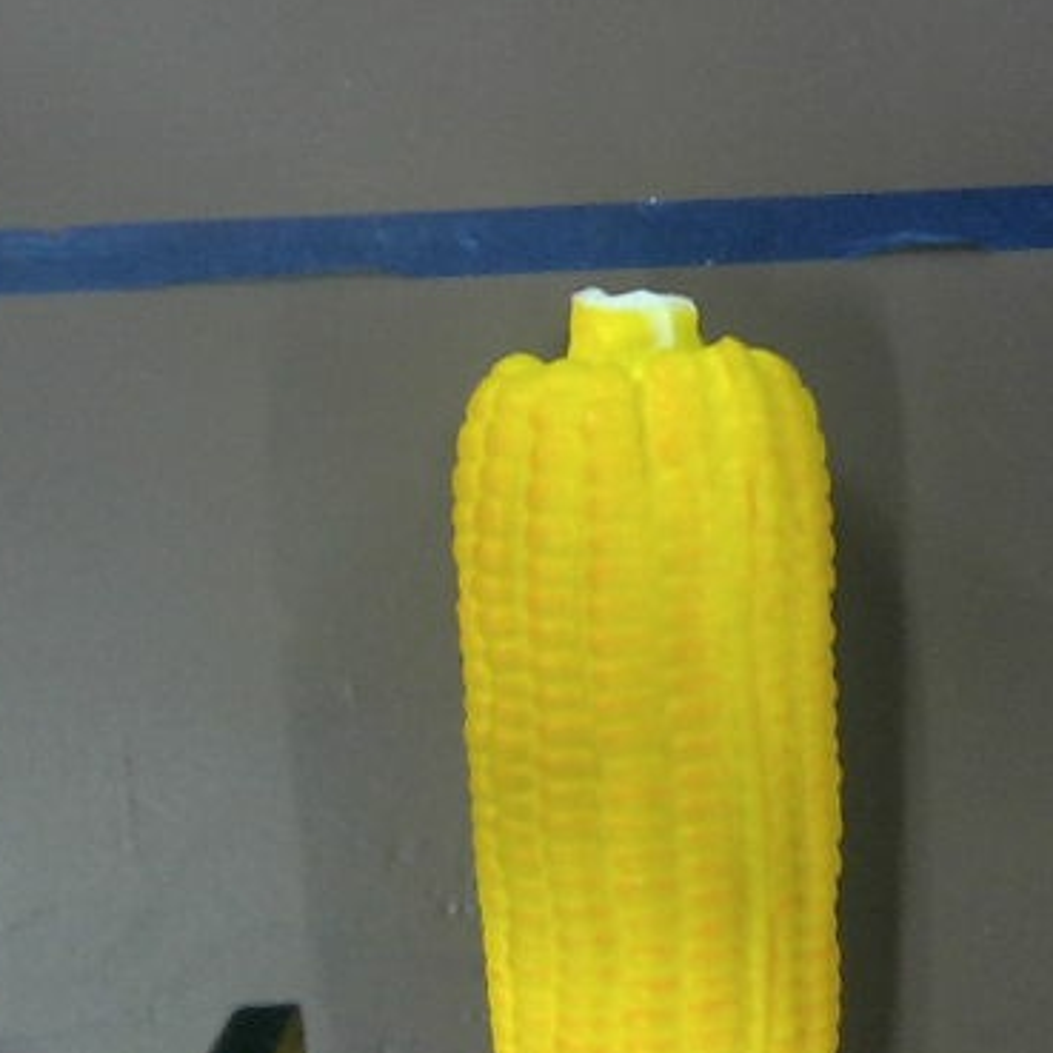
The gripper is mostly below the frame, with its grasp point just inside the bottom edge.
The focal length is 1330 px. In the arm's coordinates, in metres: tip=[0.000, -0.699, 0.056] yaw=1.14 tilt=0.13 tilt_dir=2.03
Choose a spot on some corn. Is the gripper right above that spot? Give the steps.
Corn: pixel (643, 497)
Going straight down, the gripper lands at: (694, 1012)
Offset right in the picture ~ -0.005 m
Offset up in the picture ~ 0.065 m
Picture right, in the arm's axes = (cos(yaw), sin(yaw)) = (cos(1.14), sin(1.14)) = (0.418, 0.909)
Picture up, in the arm's axes = (-sin(yaw), cos(yaw)) = (-0.909, 0.418)
Move = offset right * picture right + offset up * picture up = -0.005 * (0.418, 0.909) + 0.065 * (-0.909, 0.418) = (-0.061, 0.023) m
Goal = tip + move = (0.000, -0.699) + (-0.061, 0.023) = (-0.061, -0.676) m
Distance to move = sqrt((-0.061)**2 + 0.023**2) = 0.065 m
Lined up (within 0.02 m)? 0.065 >= 0.02, so no
